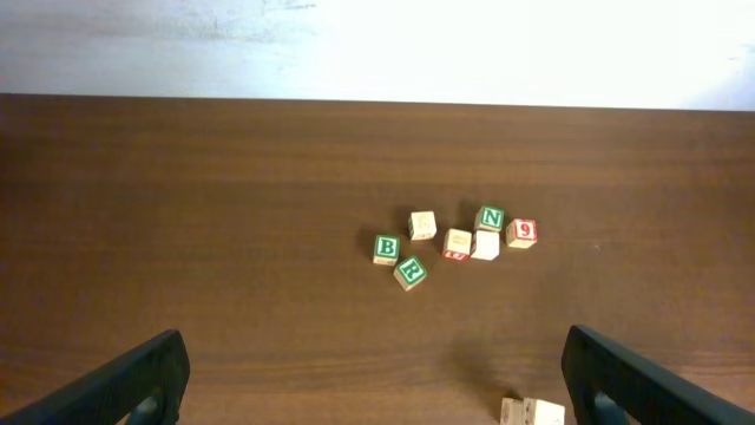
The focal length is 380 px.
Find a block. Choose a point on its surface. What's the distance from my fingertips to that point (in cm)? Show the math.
Where the fingertips would meet: at (375, 349), depth ≈ 9.5 cm
Block: at (386, 242), depth ≈ 49.6 cm
Forward = object depth - fingertip depth = 49.6 - 9.5 = 40.1 cm
Right of the fingertips ≈ 1.0 cm
Down from the fingertips ≈ 0.3 cm
Distance = √(forward² + right² + down²) = √(40.1² + 1.0² + 0.3²) = 40.1 cm
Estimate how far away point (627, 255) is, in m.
0.551
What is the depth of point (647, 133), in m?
0.645
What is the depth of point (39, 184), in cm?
52.1
